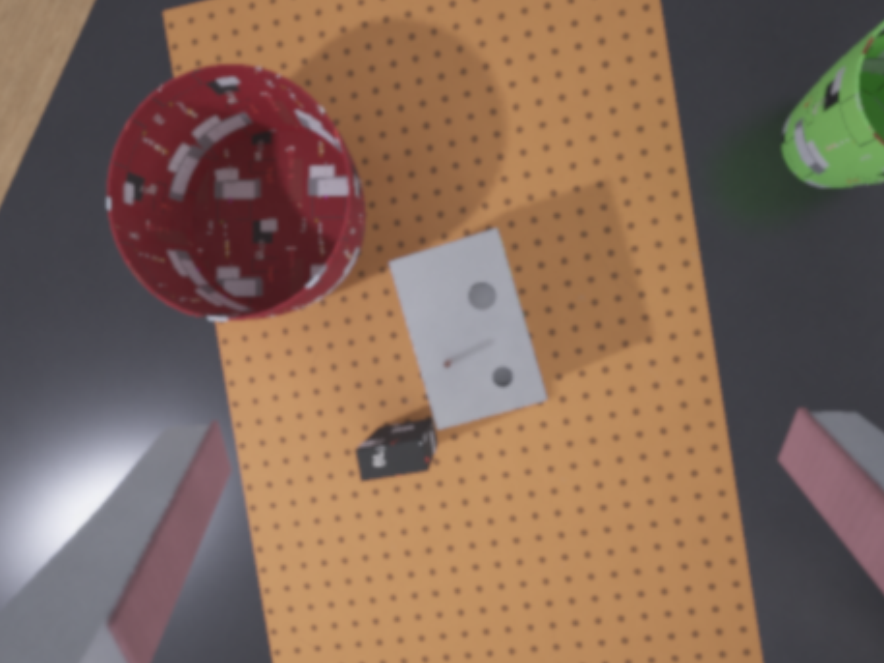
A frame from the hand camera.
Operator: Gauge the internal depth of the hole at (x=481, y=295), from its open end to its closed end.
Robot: 0.019 m
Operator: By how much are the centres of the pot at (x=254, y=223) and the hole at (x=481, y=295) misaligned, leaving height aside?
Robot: 0.164 m
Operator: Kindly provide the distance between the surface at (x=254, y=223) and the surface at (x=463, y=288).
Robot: 0.180 m
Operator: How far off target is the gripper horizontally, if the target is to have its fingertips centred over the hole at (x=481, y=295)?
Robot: 0.035 m
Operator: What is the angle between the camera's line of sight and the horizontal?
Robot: 86 degrees
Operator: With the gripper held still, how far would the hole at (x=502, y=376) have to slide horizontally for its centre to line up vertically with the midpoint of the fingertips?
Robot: 0.017 m
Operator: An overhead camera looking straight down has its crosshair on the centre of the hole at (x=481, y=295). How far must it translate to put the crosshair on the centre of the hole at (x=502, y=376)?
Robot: 0.050 m
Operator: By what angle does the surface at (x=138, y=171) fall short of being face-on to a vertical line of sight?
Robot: 87 degrees
